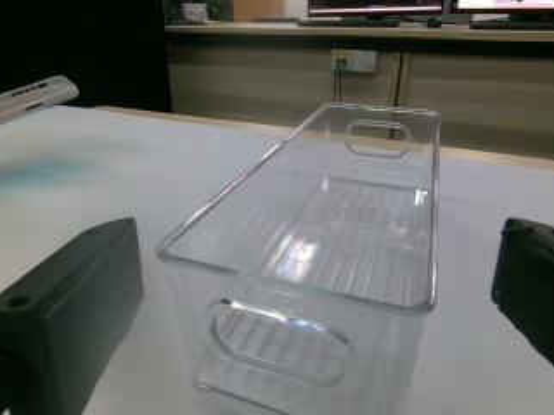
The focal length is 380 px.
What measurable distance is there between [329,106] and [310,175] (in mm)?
68

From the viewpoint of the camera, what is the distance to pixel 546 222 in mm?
298

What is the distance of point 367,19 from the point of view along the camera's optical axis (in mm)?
1676

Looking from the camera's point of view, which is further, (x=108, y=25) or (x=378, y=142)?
(x=108, y=25)

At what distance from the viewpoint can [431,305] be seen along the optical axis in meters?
0.110

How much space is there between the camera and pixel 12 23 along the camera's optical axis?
971 millimetres

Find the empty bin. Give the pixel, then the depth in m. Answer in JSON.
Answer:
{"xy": [296, 346], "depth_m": 0.192}

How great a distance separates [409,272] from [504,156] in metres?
0.331

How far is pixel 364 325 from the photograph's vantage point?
0.120 m

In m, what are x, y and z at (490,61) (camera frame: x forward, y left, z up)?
(1.297, -0.748, 0.512)

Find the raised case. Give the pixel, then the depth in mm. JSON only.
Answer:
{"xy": [26, 95], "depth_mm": 387}

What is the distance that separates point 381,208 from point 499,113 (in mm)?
1319

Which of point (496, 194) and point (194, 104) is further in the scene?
point (194, 104)

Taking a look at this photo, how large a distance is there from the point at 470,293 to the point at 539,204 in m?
0.155

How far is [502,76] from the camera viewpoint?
1.304 m

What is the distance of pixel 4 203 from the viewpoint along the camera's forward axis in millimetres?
341

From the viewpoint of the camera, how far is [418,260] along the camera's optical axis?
10.07 inches

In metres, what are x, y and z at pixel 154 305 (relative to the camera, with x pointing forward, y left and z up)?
(0.223, 0.072, -0.058)

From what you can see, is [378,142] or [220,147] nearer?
[220,147]
